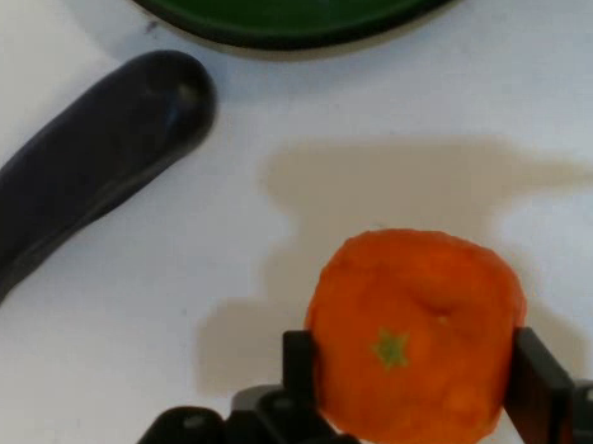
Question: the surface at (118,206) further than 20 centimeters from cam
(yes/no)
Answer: Yes.

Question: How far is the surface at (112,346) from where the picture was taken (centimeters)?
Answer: It's roughly 31.4 centimeters from the lens.

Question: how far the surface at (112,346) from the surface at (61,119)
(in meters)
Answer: Roughly 0.094 meters.

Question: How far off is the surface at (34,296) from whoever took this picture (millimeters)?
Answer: Maybe 323 millimeters.

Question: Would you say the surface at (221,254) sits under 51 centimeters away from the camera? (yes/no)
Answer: Yes.

